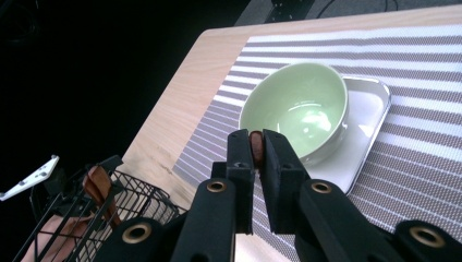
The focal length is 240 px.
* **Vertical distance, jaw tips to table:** 176 millimetres
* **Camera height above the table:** 259 millimetres
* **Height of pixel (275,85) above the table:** 54 millimetres
